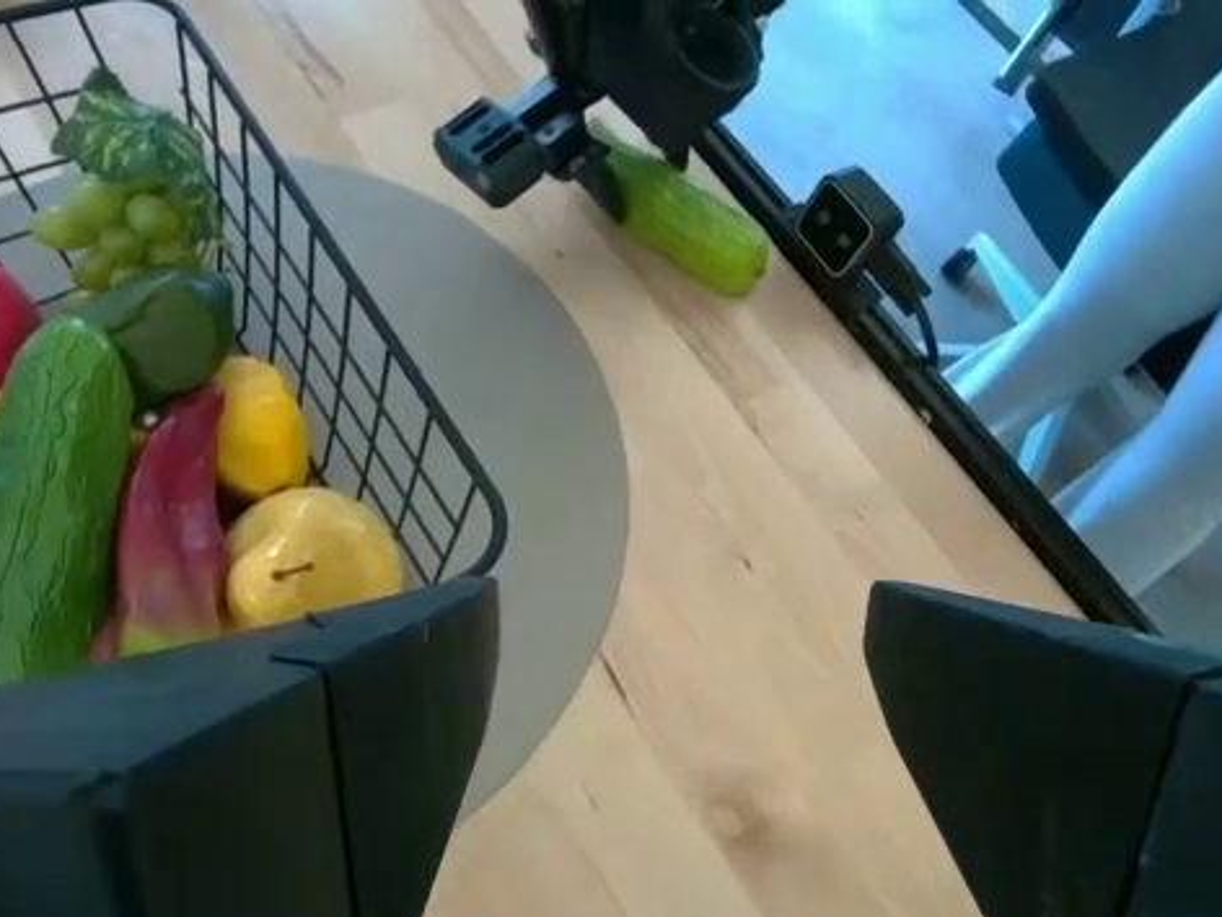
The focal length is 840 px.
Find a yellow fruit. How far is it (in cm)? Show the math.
Position in the image: (309, 542)
Edge pixels: (229, 571), (387, 529)
Size in the image = √((387 - 229)² + (571 - 529)²) = 163 px
Real size ≈ 6.2 cm
Depth = focal length · real size / size in the image = 840 · 6.2 / 163 = 32.0 cm
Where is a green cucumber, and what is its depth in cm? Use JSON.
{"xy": [22, 607], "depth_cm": 24.5}
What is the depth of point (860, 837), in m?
0.367
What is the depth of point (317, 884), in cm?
6.3
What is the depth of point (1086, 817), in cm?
7.3
